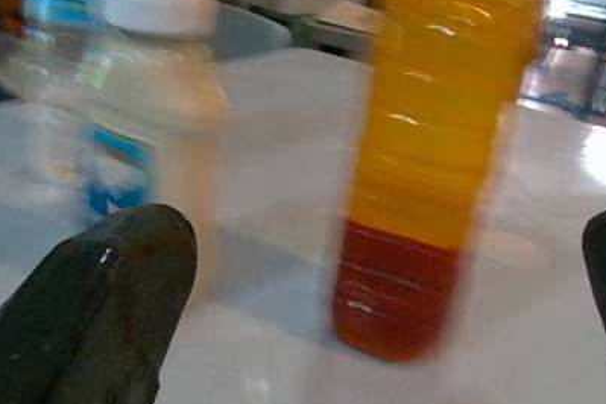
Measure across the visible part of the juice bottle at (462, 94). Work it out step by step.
Actual span ≈ 5.1 cm
Opposite edges: (374, 79), (513, 104)
Span in the image = √((513 − 374)² + (104 − 79)²) = 141 px
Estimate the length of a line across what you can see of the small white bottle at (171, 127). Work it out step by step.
Actual span ≈ 5.1 cm
Opposite edges: (88, 127), (224, 127)
Span in the image = 224 − 88 = 136 px
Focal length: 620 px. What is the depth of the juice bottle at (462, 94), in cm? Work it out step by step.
Distance from the camera = focal length × actual span / span in the image = 620 × 5.1 / 141 = 22.4 cm
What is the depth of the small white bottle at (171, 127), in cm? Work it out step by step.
Distance from the camera = focal length × actual span / span in the image = 620 × 5.1 / 136 = 23.2 cm
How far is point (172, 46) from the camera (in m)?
0.221
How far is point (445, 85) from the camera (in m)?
0.212
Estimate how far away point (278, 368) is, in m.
0.245
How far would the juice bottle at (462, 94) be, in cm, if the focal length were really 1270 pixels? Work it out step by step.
Distance from the camera = focal length × actual span / span in the image = 1270 × 5.1 / 141 = 45.9 cm
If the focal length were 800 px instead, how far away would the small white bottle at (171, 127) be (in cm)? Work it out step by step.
Distance from the camera = focal length × actual span / span in the image = 800 × 5.1 / 136 = 30.0 cm
